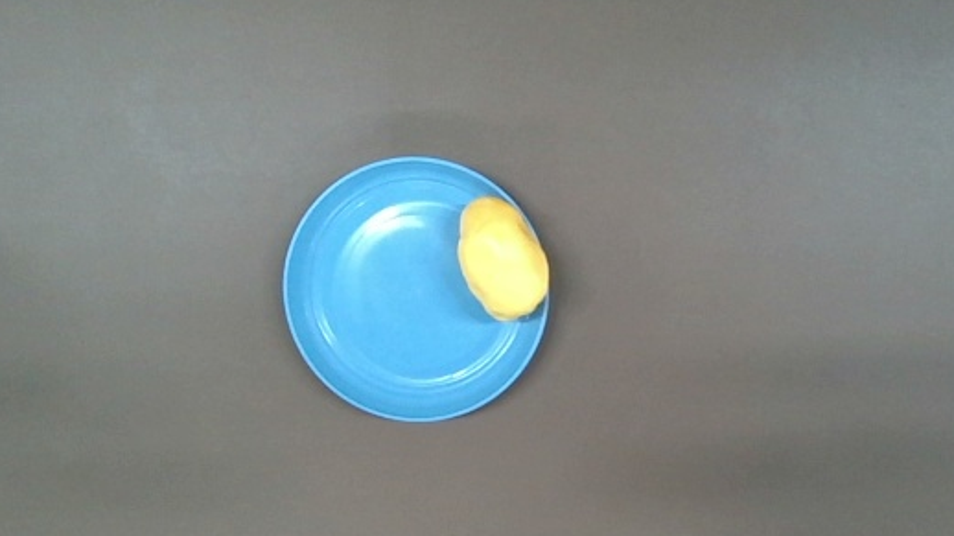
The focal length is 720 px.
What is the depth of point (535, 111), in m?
0.536
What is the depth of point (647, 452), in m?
0.574
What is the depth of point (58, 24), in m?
0.530
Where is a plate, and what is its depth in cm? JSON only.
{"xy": [385, 323], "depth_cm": 55.5}
